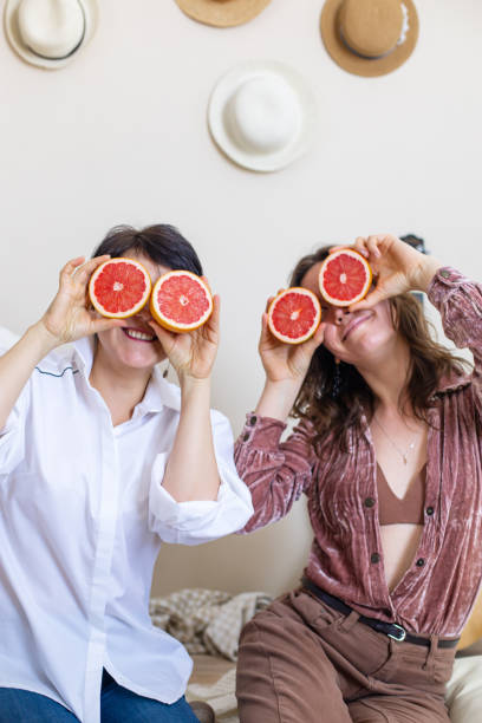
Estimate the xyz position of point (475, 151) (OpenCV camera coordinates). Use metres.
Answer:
(1.17, -1.05, 3.32)

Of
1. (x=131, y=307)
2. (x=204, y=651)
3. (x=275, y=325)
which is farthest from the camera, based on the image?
(x=204, y=651)

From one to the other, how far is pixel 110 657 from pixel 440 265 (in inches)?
63.8

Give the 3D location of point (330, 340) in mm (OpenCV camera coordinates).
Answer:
(314, -73, 2334)

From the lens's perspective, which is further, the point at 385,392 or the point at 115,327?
the point at 385,392

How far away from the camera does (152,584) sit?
10.8ft

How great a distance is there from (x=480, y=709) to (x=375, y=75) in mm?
2779

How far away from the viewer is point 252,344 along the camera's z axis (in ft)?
10.8

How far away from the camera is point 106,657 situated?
6.18ft

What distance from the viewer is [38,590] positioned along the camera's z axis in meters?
1.88

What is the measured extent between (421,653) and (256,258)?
1938mm

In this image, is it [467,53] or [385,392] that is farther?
[467,53]

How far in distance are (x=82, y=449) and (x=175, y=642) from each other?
2.33 feet

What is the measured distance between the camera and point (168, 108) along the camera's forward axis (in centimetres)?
323

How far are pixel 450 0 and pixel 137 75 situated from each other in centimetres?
161

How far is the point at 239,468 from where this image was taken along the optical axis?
7.43 feet

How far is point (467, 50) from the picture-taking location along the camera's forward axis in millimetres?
3318

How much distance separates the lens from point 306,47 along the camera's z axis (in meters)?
3.27

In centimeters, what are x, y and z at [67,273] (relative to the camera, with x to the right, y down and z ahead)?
(-52, -26, 198)

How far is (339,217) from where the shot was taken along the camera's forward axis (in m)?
3.31

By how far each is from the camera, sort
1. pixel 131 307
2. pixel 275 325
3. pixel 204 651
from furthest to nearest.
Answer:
pixel 204 651, pixel 275 325, pixel 131 307

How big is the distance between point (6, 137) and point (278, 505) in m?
2.18
